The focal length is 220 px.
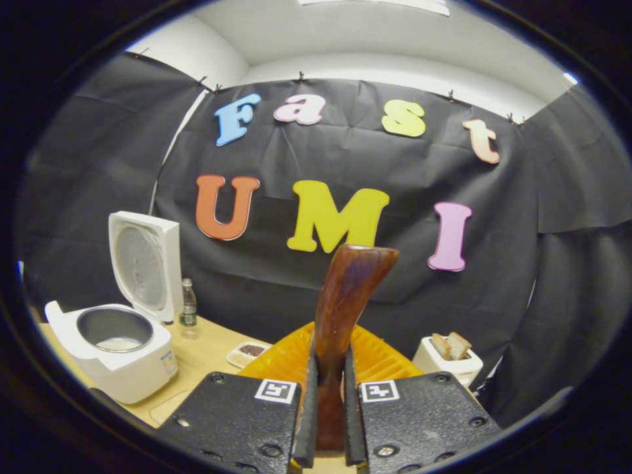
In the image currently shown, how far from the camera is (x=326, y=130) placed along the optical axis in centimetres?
80.1

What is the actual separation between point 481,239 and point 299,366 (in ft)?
2.923

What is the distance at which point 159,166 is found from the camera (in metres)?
0.824

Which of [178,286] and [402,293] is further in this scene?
[402,293]

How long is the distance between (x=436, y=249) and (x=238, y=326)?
889mm

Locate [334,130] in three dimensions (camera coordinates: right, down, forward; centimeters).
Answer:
(7.3, -51.6, 79.6)

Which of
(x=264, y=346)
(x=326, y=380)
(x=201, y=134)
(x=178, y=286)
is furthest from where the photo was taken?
(x=201, y=134)

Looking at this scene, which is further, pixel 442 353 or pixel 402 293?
pixel 402 293

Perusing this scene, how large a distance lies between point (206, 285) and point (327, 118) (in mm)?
982

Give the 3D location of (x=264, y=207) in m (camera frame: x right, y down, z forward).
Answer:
(-0.204, -0.131, 0.813)

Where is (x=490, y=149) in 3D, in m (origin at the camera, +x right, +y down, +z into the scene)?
(0.815, -0.484, 0.663)

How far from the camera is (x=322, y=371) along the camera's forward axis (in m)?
0.087

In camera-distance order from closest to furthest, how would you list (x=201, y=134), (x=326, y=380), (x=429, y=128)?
(x=326, y=380)
(x=429, y=128)
(x=201, y=134)

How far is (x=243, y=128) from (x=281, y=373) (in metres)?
1.084

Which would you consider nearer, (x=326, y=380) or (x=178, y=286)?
(x=326, y=380)

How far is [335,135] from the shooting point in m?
0.795

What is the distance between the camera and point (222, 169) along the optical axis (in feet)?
2.780

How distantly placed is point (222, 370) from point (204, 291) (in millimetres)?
484

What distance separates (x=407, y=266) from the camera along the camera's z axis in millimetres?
736

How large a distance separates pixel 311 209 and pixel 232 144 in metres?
0.533

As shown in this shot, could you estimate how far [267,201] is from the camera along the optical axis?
2.661 ft

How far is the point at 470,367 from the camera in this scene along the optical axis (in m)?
0.284

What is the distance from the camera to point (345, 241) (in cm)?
79.6
